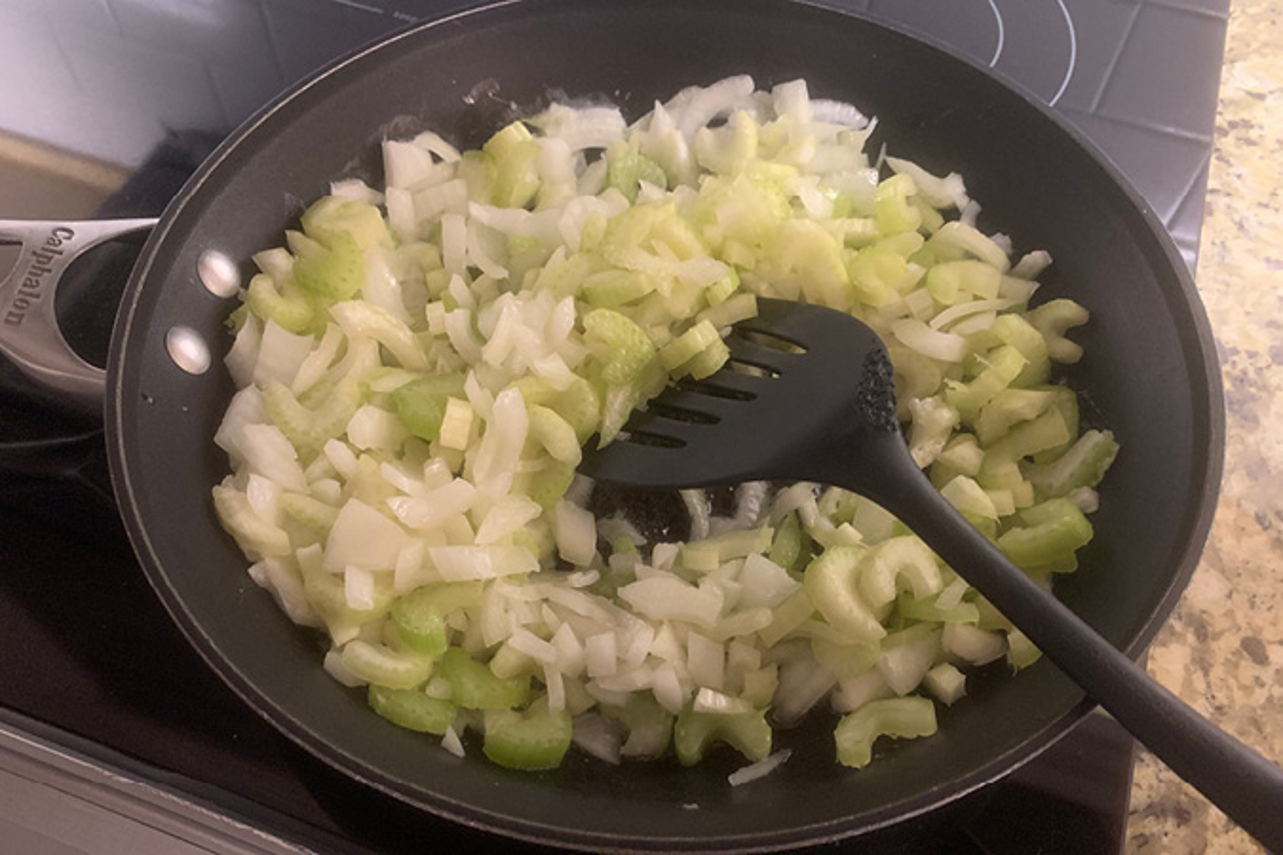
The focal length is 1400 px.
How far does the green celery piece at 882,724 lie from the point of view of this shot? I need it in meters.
Estimated at 0.358m.

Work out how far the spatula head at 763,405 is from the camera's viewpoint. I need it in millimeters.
I'd estimate 385mm.

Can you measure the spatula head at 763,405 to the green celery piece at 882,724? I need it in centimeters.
My estimate is 9.1cm.

